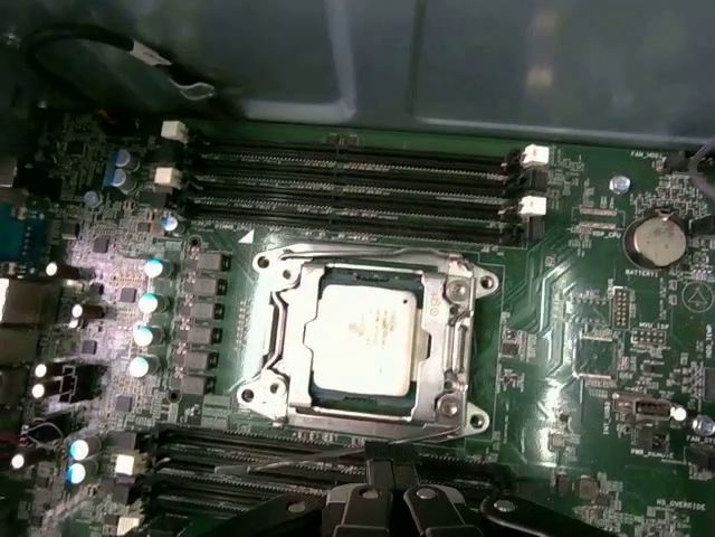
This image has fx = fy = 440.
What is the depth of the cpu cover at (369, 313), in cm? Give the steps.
True size ≈ 7.6 cm
Edges: (360, 435), (374, 247)
Size in pixels = √((374 - 360)² + (435 - 247)²) = 189 px
Depth = focal length · true size / size in pixels = 440 · 7.6 / 189 = 17.7 cm
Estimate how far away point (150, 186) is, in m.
0.198
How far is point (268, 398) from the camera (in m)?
0.179
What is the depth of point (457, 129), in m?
0.188
